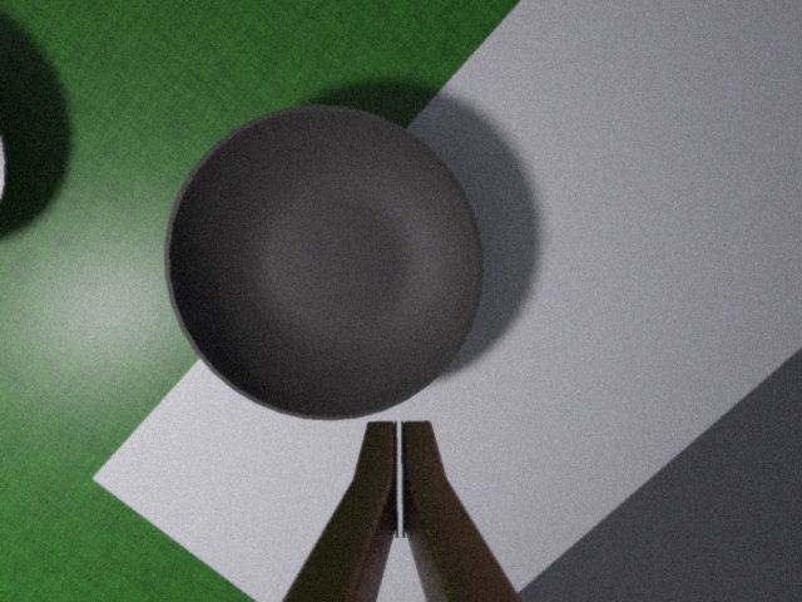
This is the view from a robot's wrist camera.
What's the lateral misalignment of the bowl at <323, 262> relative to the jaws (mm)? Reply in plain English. The lateral offset of the bowl at <323, 262> from the gripper fingertips is 47 mm to the left.
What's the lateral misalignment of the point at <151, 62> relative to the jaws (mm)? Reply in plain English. The lateral offset of the point at <151, 62> from the gripper fingertips is 147 mm to the left.
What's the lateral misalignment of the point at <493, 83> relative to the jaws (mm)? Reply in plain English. The lateral offset of the point at <493, 83> from the gripper fingertips is 58 mm to the right.
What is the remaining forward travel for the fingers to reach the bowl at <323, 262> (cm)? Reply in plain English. Projected onto the approach axis, the distance from the fingertips to the bowl at <323, 262> comes to 19.3 cm.
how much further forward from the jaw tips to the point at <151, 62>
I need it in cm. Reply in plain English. The point at <151, 62> lies ahead of the gripper tips, along the gripper axis, by 20.2 cm.
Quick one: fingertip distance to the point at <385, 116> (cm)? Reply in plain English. Measured at the fingertips, my distance to the point at <385, 116> is 22.8 cm.
